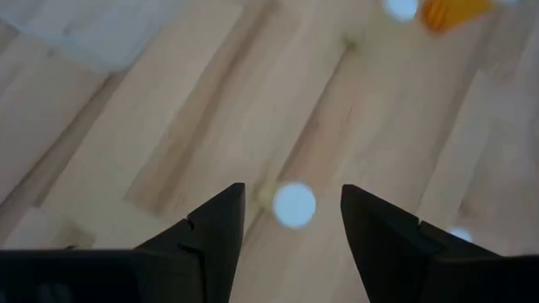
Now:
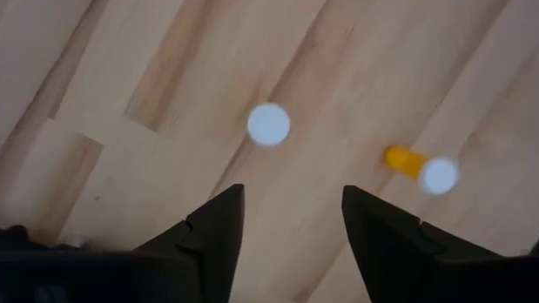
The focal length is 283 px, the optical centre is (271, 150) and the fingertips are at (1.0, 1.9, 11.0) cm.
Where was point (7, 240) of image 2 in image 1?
out of view
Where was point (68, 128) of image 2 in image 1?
[56, 215]
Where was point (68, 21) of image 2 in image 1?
[74, 104]
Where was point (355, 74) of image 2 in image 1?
[356, 152]
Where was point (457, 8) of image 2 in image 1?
[433, 93]
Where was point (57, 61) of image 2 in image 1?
[55, 144]
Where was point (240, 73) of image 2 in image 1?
[250, 154]
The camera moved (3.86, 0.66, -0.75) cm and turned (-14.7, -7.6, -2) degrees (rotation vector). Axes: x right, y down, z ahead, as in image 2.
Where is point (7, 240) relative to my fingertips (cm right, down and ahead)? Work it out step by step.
In image 1: out of view, so can't triangulate
Estimated depth ≈ 21.7 cm
Right of the camera ≈ -20.5 cm
Down from the camera ≈ 7.0 cm
Offset = (right, down, depth) - fingertips = (-20.5, 7.0, 21.7) - (1.0, 1.9, 11.0) = (-21.5, 5.1, 10.7) cm
Between the fingers? no
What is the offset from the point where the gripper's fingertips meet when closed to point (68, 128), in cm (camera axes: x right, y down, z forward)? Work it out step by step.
In image 1: (56, 215)
Lens distortion: small
Corrected for the turn = (56, 215) rotated by (14.7, 7.6, 2) degrees = (113, 133)
Parallax in x = 113 - 68 = 45 px
Pixels from centre = 113 - 271 = -158 px
Depth = (focal length × move right - pixels from centre × move ahead) / parallax = (283 × 3.86 - (-158) × (-0.75)) / 45 = (1092.38 - 118.5) / 45 = 973.88 / 45 = 21.6 cm
Right of the camera ≈ -15.8 cm
Down from the camera ≈ -1.7 cm
Offset = (right, down, depth) - fingertips = (-15.8, -1.7, 21.6) - (1.0, 1.9, 11.0) = (-16.8, -3.6, 10.6) cm
Between the fingers? no
